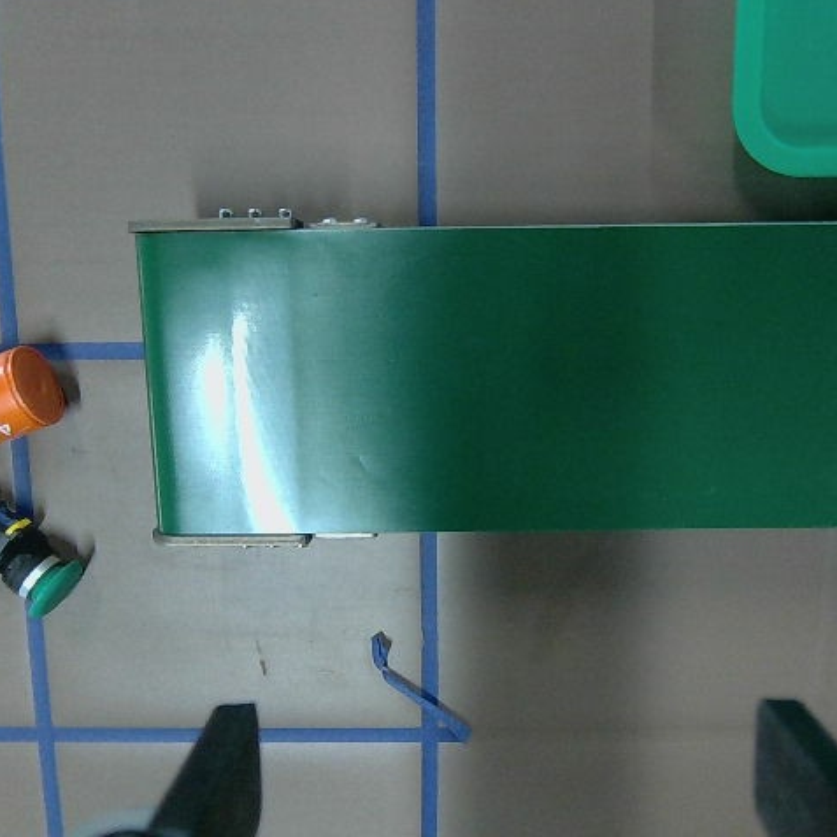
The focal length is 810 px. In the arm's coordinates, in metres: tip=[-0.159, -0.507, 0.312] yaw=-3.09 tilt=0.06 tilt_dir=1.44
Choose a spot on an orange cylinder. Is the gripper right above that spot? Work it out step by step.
Orange cylinder: at (6, 397)
Going straight down, the gripper lands at: (478, 455)
Offset right in the picture ≈ -0.249 m
Offset up in the picture ≈ 0.027 m
Picture right, in the arm's axes = (cos(yaw), sin(yaw)) = (cos(-3.09), sin(-3.09)) = (-0.999, -0.052)
Picture up, in the arm's axes = (-sin(yaw), cos(yaw)) = (0.052, -0.999)
Move = offset right * picture right + offset up * picture up = -0.249 * (-0.999, -0.052) + 0.027 * (0.052, -0.999) = (0.250, -0.014) m
Target = tip + move = (-0.159, -0.507) + (0.250, -0.014) = (0.091, -0.521) m
Distance to move = sqrt(0.250^2 + (-0.014)^2) = 0.250 m
Lined up (within 0.02 m)? 0.250 >= 0.02, so no
